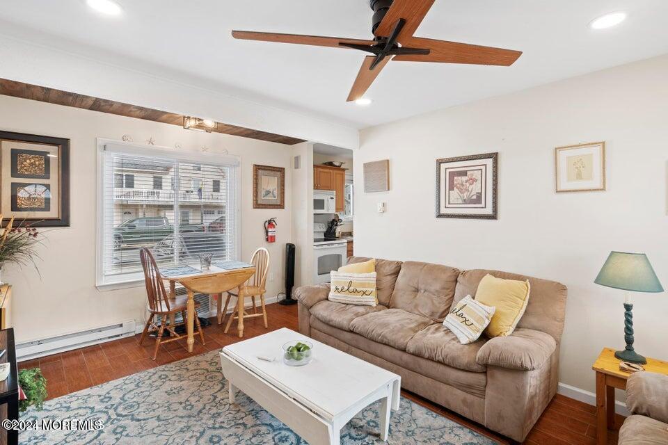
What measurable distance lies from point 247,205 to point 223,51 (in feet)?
8.46

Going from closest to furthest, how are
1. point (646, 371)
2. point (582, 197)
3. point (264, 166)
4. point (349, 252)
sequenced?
1. point (646, 371)
2. point (582, 197)
3. point (264, 166)
4. point (349, 252)

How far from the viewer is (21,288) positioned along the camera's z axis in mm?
2938

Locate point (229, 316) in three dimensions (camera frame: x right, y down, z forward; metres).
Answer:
(-1.34, 1.21, 4.17)

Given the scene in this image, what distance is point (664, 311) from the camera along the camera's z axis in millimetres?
2070

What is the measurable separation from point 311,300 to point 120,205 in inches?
90.7

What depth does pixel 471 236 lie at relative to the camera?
2986 mm

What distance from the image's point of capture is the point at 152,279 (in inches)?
122

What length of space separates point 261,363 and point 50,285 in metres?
2.45

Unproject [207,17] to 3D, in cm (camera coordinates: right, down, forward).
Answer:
(-67, -107, 171)

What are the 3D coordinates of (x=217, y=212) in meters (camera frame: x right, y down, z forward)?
(-1.53, -0.13, 4.28)

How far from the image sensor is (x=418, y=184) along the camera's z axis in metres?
3.38

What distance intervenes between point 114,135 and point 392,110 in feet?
9.45

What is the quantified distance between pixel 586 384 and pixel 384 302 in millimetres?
1613

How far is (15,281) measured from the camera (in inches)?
114

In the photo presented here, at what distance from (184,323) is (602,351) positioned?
384cm

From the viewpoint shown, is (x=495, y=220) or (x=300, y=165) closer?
(x=495, y=220)

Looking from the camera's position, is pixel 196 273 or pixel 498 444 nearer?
pixel 498 444

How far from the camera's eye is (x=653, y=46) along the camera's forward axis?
196 centimetres

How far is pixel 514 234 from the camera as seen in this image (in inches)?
107

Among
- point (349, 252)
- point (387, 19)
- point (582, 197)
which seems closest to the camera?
point (387, 19)

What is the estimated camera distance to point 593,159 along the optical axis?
2.32 meters

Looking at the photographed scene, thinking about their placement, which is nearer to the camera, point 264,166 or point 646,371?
point 646,371
